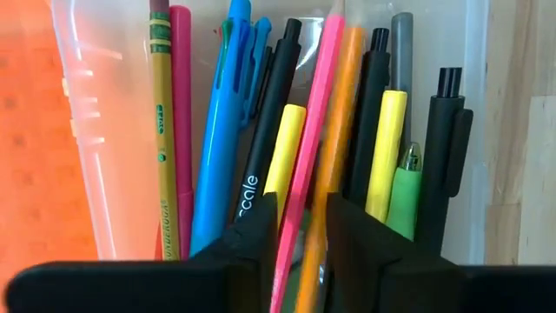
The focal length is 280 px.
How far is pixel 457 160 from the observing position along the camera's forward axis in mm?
93

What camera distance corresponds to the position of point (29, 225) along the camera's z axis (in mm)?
126

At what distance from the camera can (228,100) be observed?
0.347 feet

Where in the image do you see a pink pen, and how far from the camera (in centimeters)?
(306, 149), 10.7 centimeters

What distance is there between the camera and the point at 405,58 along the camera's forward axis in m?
0.108

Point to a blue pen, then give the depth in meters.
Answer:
[221, 130], 0.107 meters

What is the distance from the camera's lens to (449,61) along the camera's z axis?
12.3 centimetres

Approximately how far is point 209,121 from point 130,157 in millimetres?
40

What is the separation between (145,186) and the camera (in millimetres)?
120

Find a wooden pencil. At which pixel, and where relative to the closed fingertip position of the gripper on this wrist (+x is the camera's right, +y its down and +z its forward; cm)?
(161, 130), offset (-5.7, -3.0, 0.1)

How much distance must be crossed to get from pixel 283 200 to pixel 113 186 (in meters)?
0.069

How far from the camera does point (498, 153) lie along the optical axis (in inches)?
5.06

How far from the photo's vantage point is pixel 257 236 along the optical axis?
70 millimetres

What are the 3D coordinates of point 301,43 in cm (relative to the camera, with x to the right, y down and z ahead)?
(0.9, -4.7, 11.5)

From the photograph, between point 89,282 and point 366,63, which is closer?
point 89,282

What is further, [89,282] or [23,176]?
[23,176]

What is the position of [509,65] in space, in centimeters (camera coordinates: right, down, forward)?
(10.1, -4.1, 12.3)

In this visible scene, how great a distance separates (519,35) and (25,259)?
0.243m

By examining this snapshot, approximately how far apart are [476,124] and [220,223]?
0.122 meters

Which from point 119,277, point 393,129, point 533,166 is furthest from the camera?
point 533,166

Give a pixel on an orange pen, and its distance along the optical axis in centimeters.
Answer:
(337,122), 10.9 centimeters
